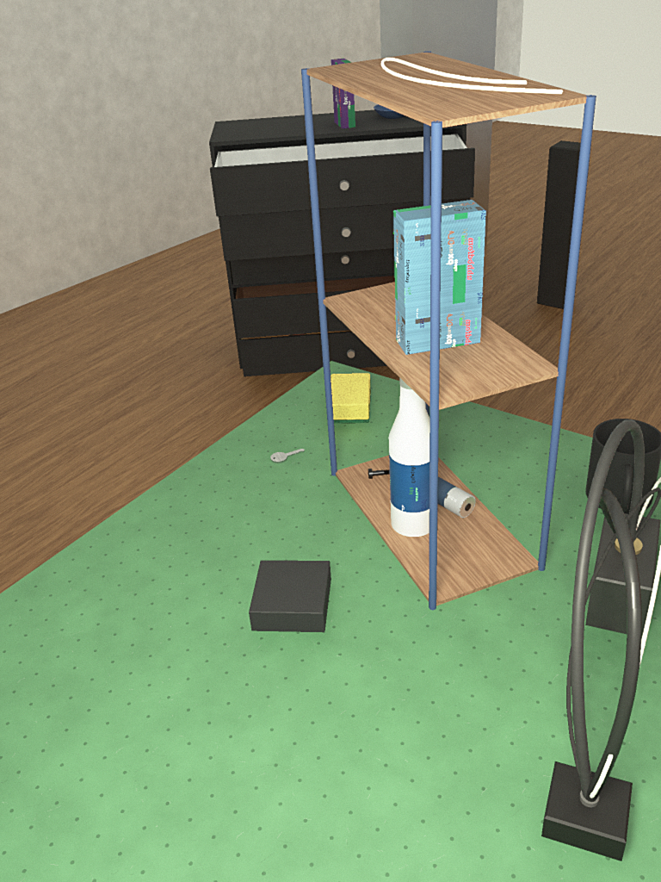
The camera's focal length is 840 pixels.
1. Can you see whether point column 299, row 599 or the key at column 283, row 456 is farther from the camera?
[A] the key at column 283, row 456
[B] point column 299, row 599
[A]
2. Can you see whether point column 455, row 509 or point column 615, row 567 is farther from the camera?
[A] point column 615, row 567
[B] point column 455, row 509
[B]
3. Can you see whether point column 5, row 126 or the bottle at column 410, row 466 is farther from the camera?
[A] the bottle at column 410, row 466
[B] point column 5, row 126
[B]
4. Along the viewing direction, how far away is the box at column 291, row 596?
[A] 98 centimeters
[B] 148 centimeters
[A]
